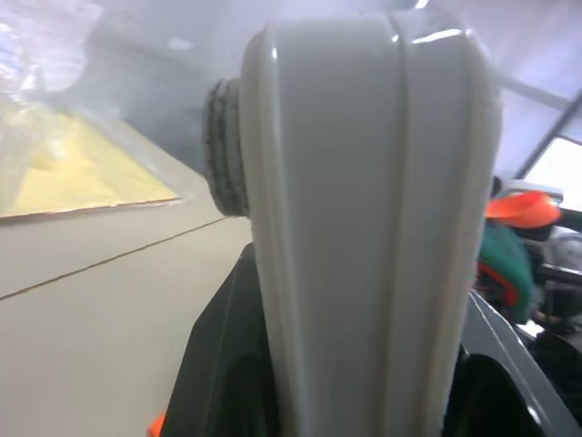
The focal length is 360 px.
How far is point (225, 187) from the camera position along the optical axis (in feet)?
0.21

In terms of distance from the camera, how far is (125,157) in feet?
1.86

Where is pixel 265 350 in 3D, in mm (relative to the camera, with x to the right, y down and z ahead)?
(-4, 22, 60)

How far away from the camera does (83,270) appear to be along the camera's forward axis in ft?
1.16

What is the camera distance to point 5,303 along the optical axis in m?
0.28

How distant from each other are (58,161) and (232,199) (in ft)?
1.57

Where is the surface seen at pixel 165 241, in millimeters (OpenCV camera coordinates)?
(-161, 28, 458)

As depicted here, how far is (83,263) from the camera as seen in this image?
35.7 centimetres

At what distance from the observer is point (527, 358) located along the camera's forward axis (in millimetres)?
64

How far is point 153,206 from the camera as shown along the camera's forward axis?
50.7 cm

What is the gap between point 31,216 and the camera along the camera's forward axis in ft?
1.20

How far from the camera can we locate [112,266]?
37.4 centimetres

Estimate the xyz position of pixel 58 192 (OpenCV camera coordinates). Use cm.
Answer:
(-27.0, -3.2, 41.2)

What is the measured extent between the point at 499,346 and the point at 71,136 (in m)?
0.57
